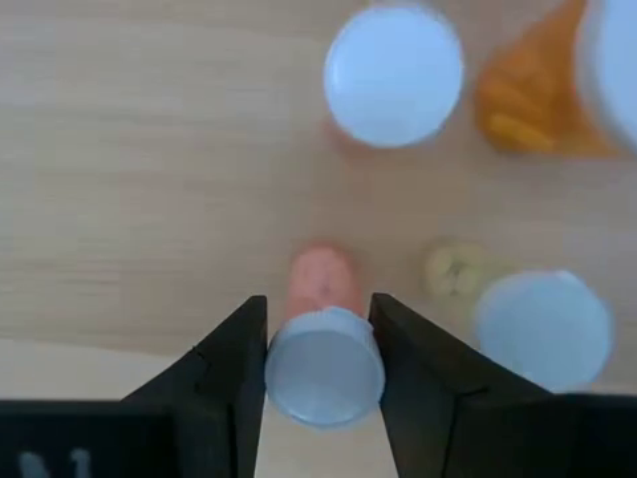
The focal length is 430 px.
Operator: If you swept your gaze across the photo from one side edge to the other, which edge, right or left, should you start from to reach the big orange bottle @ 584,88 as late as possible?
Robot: left
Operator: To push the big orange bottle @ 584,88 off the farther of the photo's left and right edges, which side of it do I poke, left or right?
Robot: right
